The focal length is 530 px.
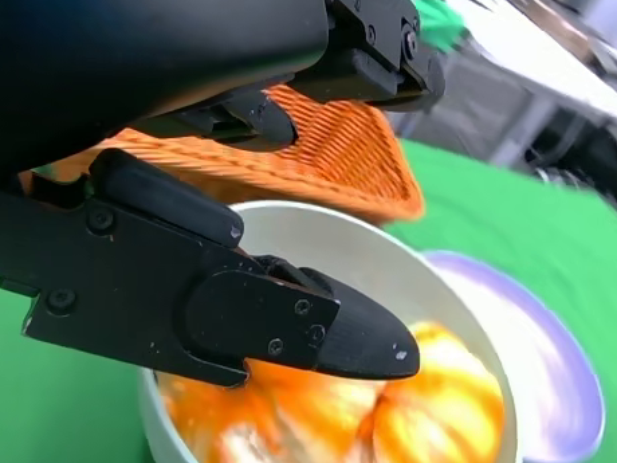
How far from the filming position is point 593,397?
1.450ft

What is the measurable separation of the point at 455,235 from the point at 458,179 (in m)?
0.137

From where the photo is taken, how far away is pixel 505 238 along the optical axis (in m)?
0.629

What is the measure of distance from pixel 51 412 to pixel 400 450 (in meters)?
0.182

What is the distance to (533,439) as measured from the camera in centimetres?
41.1

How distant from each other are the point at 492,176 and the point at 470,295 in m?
0.319

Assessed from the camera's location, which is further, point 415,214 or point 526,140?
point 526,140

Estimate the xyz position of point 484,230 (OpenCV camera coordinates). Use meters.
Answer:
(0.212, -0.002, 0.622)

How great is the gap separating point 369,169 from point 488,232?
8.59 inches

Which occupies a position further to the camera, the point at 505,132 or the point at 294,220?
the point at 505,132

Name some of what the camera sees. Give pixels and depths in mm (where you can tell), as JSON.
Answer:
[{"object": "bowl", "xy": [318, 263]}, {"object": "basket", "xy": [330, 149], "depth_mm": 529}, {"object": "bread", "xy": [437, 431], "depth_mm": 262}]

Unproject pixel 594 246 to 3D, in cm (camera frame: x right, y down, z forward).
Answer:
(40.8, 2.1, 72.5)

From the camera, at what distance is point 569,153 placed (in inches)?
74.31

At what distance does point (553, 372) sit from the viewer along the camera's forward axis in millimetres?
469

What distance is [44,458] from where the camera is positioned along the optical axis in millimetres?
270

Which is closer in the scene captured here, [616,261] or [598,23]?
[616,261]

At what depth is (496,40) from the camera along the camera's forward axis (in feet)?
4.165

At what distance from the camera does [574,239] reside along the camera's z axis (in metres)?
0.711
